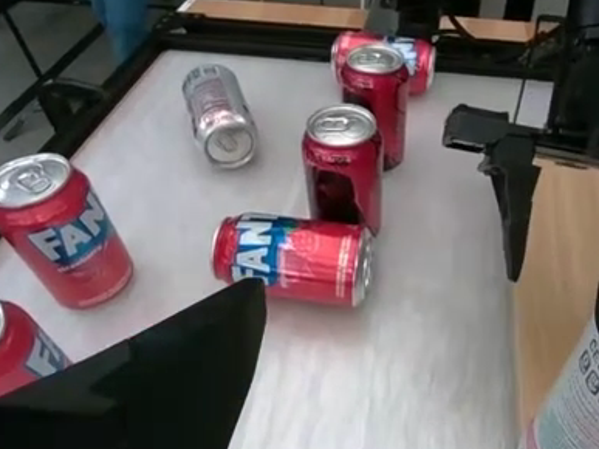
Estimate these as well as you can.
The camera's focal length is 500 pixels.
Not the pixel distance, the real one: how far is the surface at [76, 87] from the surface at [284, 270], in inches? A rough figure will do. -> 16 in.
At what distance from the camera does the surface at [284, 270] appear, in inches? A rough figure will do. -> 15 in.
Check: the surface at [361, 172] nearer than 34 in to camera? -> Yep.
I need to know if the surface at [226, 110] is closer than 12 in to the camera. -> Nope.
